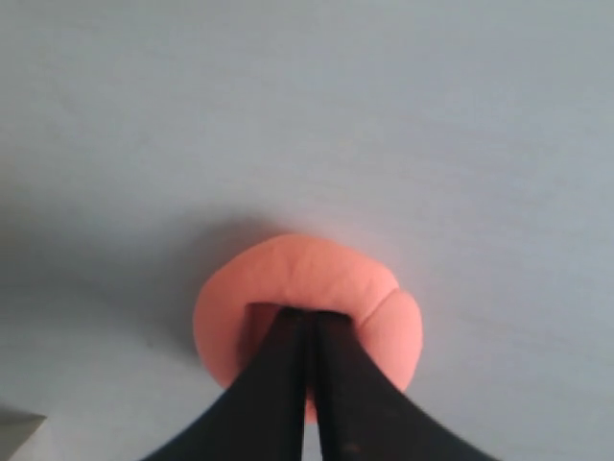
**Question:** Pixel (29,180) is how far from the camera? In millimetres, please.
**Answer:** about 135 mm

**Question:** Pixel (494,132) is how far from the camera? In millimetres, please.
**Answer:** about 124 mm

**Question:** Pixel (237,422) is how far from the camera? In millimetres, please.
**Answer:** about 70 mm

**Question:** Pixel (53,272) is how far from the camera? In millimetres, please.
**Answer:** about 141 mm

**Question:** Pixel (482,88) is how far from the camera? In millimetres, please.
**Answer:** about 122 mm

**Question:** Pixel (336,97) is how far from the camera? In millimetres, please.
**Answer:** about 125 mm

